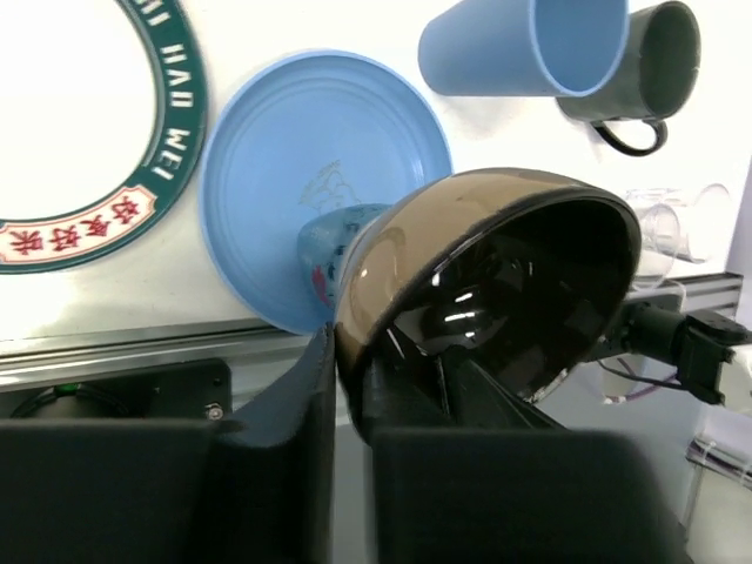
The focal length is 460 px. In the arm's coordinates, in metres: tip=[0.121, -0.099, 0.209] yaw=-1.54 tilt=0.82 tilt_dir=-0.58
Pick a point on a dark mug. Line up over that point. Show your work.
Dark mug: pixel (651, 85)
Where the gripper would land: (220, 254)
Offset right in the image ~ 0.369 m
Offset up in the image ~ 0.133 m
Image right, in the arm's axes = (cos(yaw), sin(yaw)) = (cos(-1.54), sin(-1.54)) = (0.031, -1.000)
Image up, in the arm's axes = (-sin(yaw), cos(yaw)) = (1.000, 0.031)
Move = offset right * image right + offset up * image up = 0.369 * (0.031, -1.000) + 0.133 * (1.000, 0.031) = (0.144, -0.365) m
Goal = tip + move = (0.121, -0.099) + (0.144, -0.365) = (0.265, -0.464) m
Length of the move = sqrt(0.144**2 + (-0.365)**2) = 0.392 m
Lined up before the move (within 0.02 m)? 0.392 >= 0.02, so no
